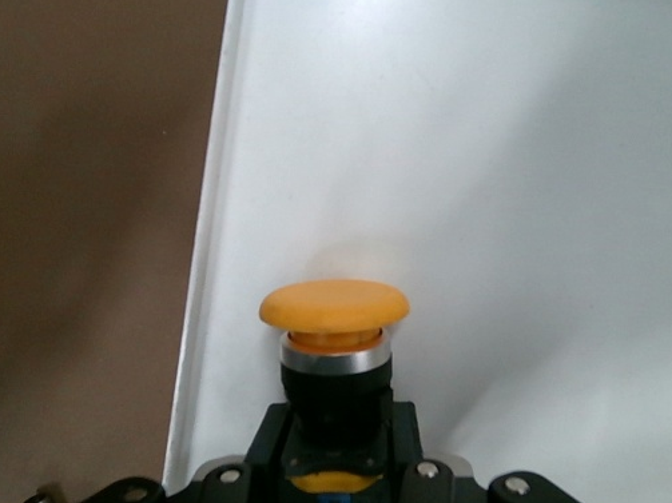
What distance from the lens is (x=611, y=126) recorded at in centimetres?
17.9

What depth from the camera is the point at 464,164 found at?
0.19m

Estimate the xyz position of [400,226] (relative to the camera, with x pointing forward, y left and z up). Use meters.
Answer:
(0.191, -0.024, 0.009)

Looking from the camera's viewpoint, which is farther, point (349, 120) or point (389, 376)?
point (349, 120)

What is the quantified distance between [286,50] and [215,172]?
0.05m

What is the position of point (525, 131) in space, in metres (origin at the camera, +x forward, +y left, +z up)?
(0.182, -0.069, 0.044)

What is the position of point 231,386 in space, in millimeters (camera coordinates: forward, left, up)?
(207, 40, -53)

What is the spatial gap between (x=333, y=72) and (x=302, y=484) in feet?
0.44

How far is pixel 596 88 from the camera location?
177 millimetres

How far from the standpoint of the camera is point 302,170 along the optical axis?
192 millimetres

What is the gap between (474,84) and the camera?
0.594 ft

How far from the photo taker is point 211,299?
202 millimetres

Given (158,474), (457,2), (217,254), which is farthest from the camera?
(158,474)

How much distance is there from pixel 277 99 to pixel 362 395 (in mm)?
110

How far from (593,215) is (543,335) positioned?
0.162ft

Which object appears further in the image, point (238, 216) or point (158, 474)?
point (158, 474)

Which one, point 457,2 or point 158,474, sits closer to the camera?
point 457,2

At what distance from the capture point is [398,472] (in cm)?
12.4

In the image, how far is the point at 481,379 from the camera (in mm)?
199

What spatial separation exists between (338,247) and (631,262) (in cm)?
11.0

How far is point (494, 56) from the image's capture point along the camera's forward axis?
0.18 m

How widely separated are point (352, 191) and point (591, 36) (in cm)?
10.2

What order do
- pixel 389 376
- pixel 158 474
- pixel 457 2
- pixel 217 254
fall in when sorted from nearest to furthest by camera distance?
pixel 389 376 < pixel 457 2 < pixel 217 254 < pixel 158 474
